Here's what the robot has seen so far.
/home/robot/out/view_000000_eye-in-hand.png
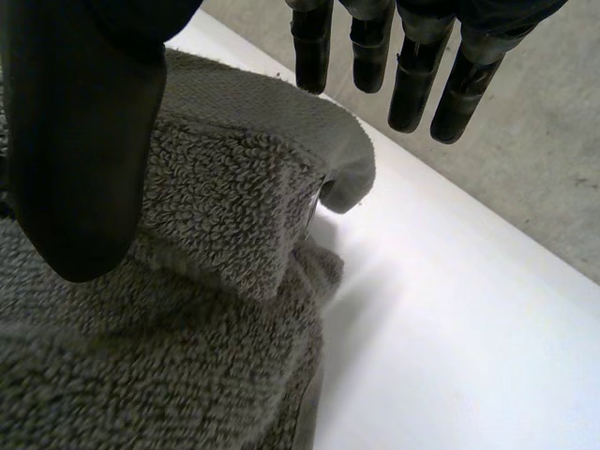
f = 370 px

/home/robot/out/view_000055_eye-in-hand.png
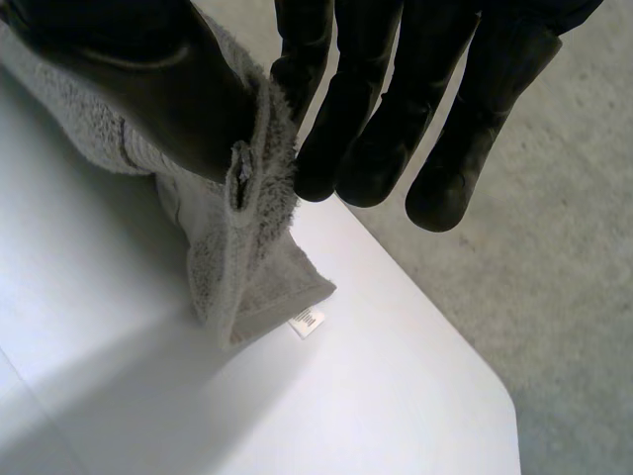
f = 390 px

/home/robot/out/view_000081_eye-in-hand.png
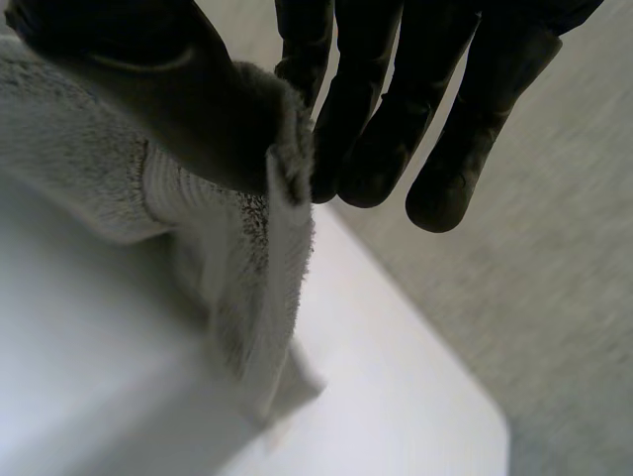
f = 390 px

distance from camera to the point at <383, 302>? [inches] 26.6 inches
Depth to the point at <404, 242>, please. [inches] 28.2 inches
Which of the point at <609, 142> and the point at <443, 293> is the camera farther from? the point at <443, 293>
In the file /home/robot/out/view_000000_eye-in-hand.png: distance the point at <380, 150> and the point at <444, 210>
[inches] 5.7 inches
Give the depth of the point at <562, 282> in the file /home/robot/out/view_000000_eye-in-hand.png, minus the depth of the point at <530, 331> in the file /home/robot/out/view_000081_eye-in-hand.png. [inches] -5.5 inches
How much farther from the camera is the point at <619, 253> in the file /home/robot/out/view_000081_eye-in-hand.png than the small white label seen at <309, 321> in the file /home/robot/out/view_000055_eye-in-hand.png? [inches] 5.4 inches
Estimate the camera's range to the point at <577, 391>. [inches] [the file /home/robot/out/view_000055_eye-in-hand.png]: 23.1 inches
